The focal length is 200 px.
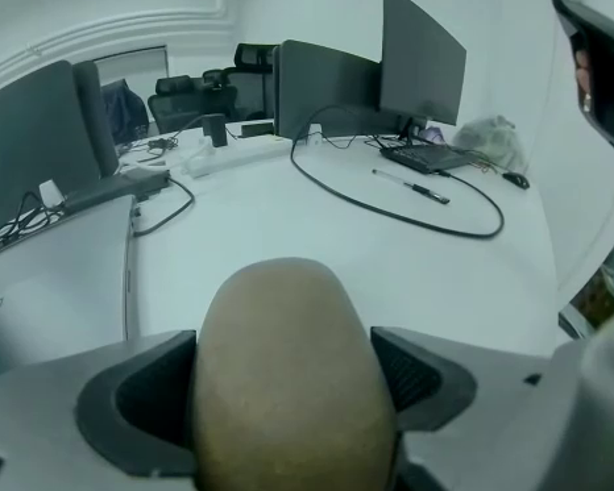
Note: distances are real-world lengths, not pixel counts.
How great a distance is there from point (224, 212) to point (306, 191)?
13.0cm

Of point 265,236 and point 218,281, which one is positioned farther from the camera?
point 265,236

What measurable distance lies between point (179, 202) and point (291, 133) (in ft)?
1.161

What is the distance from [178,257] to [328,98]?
0.538 meters

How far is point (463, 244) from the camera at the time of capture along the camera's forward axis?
0.229 meters

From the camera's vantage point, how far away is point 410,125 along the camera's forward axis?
69.1 cm

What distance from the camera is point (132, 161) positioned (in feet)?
1.312

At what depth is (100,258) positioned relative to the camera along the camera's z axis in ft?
0.411

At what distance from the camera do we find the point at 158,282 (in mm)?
152

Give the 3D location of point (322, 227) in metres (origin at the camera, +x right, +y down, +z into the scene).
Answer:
(0.018, -0.022, 0.236)

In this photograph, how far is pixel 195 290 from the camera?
153 mm

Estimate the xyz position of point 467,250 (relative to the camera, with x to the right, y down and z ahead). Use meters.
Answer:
(0.201, 0.010, 0.218)

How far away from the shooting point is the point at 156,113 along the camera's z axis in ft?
3.961

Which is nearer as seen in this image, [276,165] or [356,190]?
[356,190]

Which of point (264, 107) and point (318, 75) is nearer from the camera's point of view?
point (318, 75)

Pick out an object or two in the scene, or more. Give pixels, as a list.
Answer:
- case [290,395]

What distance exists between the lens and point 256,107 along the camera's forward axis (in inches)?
41.45

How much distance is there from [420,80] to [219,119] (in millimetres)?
643
